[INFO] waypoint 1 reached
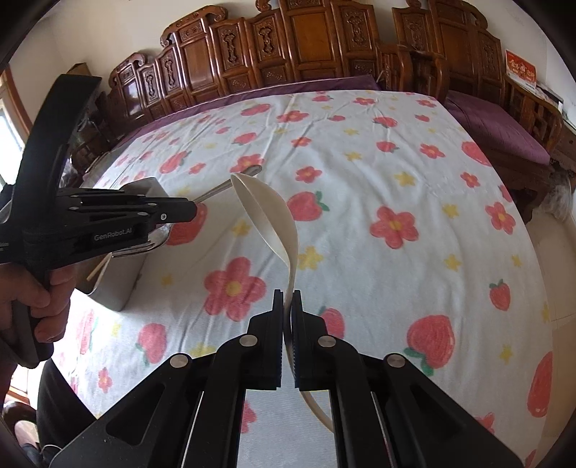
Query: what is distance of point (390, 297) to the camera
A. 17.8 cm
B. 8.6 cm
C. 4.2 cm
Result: A.
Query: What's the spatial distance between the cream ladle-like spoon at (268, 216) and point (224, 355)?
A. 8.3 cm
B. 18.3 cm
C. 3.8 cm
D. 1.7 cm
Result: A.
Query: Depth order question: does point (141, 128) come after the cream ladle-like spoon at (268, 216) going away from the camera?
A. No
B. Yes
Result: B.
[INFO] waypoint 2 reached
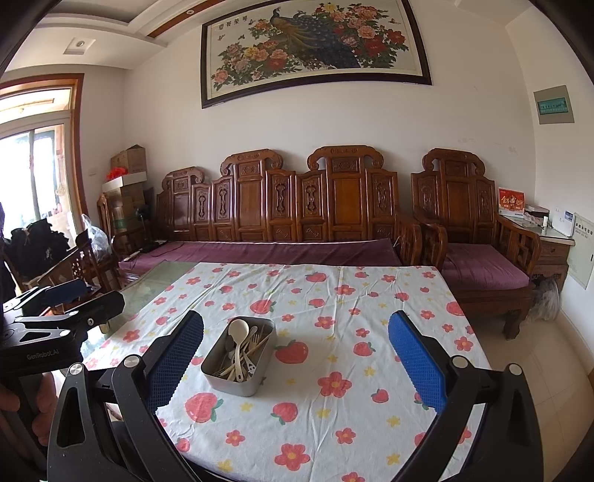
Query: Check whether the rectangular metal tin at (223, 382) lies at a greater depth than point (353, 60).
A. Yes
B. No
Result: B.
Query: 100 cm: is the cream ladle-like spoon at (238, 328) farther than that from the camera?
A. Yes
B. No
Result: B.
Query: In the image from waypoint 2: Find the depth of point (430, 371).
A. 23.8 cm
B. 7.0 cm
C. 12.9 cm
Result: B.
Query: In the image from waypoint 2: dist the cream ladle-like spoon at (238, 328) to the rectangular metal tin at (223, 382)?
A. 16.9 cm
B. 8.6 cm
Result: A.
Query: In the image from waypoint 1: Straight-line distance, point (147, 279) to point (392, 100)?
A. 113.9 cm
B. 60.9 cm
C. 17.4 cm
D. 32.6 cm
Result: B.
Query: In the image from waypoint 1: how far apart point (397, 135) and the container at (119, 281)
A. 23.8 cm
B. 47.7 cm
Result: B.
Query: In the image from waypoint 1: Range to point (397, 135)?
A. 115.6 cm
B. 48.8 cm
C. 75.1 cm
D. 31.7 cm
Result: D.
